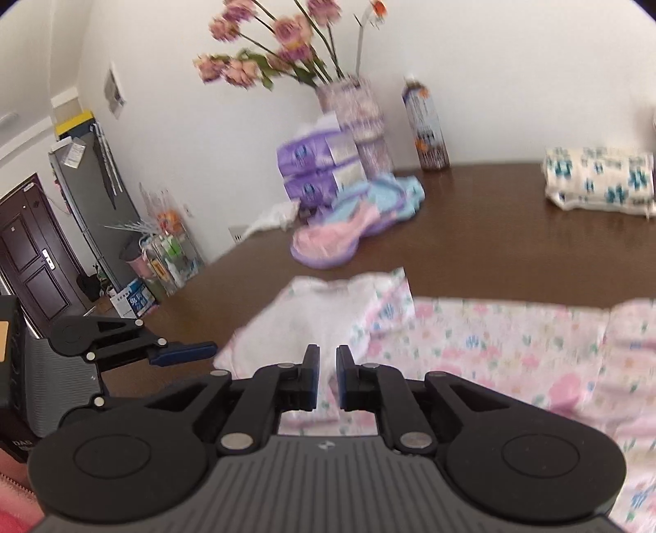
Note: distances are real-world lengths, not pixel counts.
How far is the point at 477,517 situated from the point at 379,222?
1.324 ft

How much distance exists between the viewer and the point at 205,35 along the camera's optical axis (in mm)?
777

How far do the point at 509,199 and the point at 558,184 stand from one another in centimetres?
8.4

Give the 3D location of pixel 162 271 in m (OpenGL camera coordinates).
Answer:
(-1.090, 0.041, -1.809)

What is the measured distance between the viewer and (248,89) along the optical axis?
835 millimetres

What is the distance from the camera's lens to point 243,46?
0.73 m

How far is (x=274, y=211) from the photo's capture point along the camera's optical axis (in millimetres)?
648

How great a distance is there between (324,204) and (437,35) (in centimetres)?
43.4

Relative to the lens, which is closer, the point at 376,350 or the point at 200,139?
the point at 376,350

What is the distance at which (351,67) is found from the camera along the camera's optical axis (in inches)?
23.02

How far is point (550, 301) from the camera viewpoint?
0.668 ft

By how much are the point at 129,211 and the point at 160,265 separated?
1.05 meters

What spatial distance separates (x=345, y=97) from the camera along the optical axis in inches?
21.67

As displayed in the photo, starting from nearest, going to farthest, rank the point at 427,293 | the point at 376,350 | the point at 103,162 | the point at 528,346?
the point at 528,346 → the point at 376,350 → the point at 427,293 → the point at 103,162

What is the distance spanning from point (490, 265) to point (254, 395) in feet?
0.88

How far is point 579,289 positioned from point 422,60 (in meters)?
0.55

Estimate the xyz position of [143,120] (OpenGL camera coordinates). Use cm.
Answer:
(-106.9, 91.1, -137.0)

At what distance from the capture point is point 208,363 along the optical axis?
0.30m

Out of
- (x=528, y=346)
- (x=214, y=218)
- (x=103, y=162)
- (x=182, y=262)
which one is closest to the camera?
(x=528, y=346)

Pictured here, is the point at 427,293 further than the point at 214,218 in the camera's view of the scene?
No

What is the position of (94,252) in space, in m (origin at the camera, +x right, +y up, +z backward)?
(-2.086, 0.227, -2.145)

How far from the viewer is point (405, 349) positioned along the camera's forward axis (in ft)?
0.70

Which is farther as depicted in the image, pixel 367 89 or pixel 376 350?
pixel 367 89
